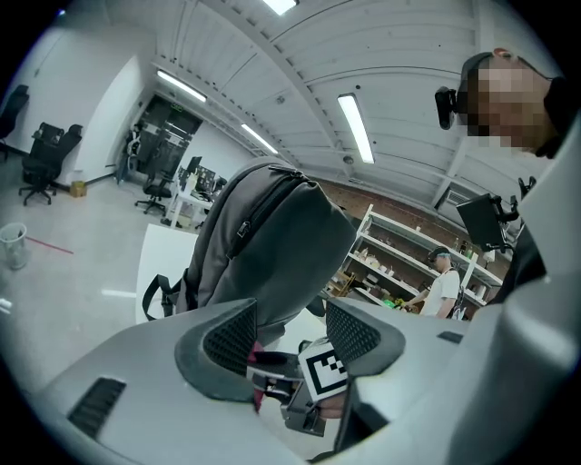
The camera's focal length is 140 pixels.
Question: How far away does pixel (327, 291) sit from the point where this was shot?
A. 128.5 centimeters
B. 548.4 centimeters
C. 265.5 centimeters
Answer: C

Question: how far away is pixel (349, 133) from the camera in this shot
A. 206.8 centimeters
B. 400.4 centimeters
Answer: A

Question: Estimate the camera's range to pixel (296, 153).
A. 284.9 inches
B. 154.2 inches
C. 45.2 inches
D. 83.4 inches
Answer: B

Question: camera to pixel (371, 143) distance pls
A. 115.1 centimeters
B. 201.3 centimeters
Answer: B

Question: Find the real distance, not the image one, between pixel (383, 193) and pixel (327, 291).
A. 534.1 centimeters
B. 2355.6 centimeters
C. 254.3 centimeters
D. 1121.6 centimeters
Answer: C

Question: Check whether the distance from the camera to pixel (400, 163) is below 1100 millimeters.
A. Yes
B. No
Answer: B

